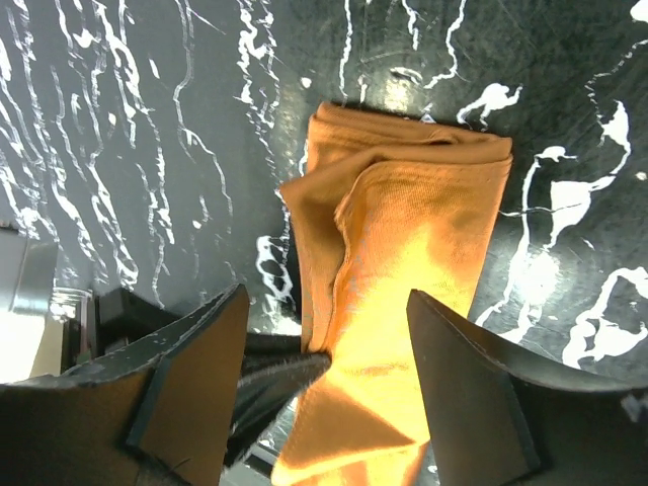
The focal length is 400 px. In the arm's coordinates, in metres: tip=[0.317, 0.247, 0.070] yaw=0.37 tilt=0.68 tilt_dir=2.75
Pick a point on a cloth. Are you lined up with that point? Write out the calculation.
Cloth: at (395, 205)
Where the gripper would land if it went straight down: (372, 254)
Gap right in the picture ≈ 0.009 m
Gap up in the picture ≈ 0.026 m
Picture right, in the arm's axes = (cos(yaw), sin(yaw)) = (cos(0.37), sin(0.37)) = (0.932, 0.362)
Picture up, in the arm's axes = (-sin(yaw), cos(yaw)) = (-0.362, 0.932)
Move = gap right × picture right + gap up × picture up = 0.009 × (0.932, 0.362) + 0.026 × (-0.362, 0.932) = (-0.001, 0.027) m
Target = tip + move = (0.317, 0.247) + (-0.001, 0.027) = (0.316, 0.274) m
Distance to move = √((-0.001)² + 0.027²) = 0.027 m
Lined up (within 0.02 m)? 0.027 ≥ 0.02, so no
